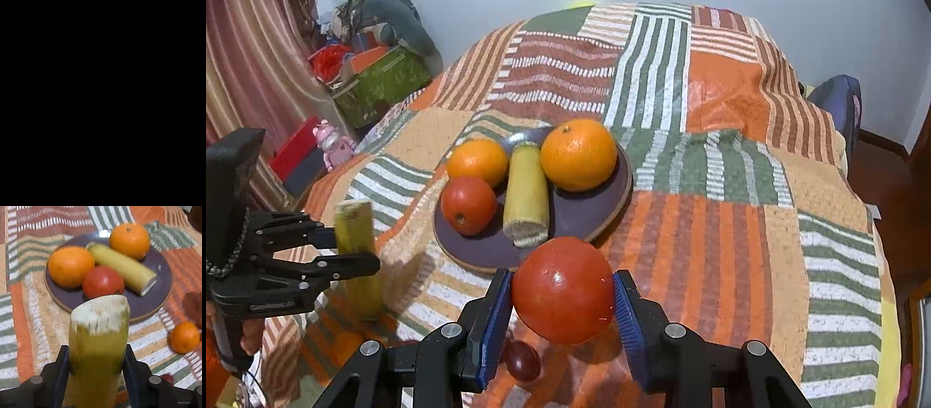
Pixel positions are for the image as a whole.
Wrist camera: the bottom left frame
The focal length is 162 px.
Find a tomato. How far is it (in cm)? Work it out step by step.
Position in the image: (103, 282)
Endpoints: (82, 284), (122, 277)
Span in pixels = sqrt((122 - 82)^2 + (284 - 277)^2) = 41 px
True span: about 4.7 cm
Distance = focal length * true span / span in pixels = 162 * 4.7 / 41 = 18.6 cm
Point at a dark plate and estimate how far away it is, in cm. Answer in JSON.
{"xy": [165, 280], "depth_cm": 22.3}
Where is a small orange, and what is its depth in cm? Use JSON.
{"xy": [185, 337], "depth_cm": 16.1}
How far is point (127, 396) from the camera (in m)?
0.15
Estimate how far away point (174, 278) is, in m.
0.24
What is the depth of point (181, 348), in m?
0.17
